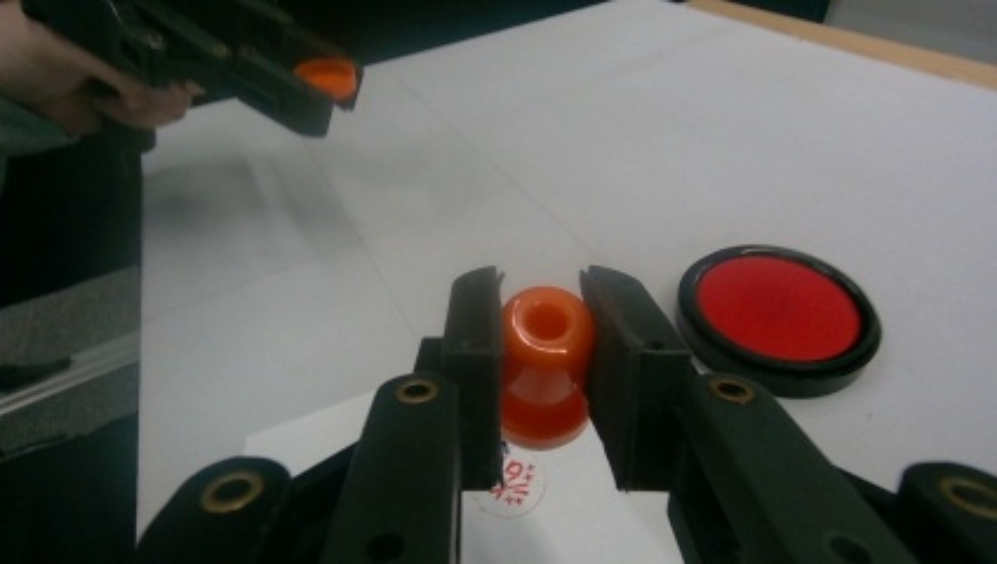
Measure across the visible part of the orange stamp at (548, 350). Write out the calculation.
Real span: about 3.0 cm
Opposite edges: (545, 448), (550, 288)
Span in pixels = sqrt((550 - 545)^2 + (448 - 288)^2) = 160 px
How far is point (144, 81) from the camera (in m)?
0.201
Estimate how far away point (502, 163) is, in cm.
31.2
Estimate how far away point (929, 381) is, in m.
0.176
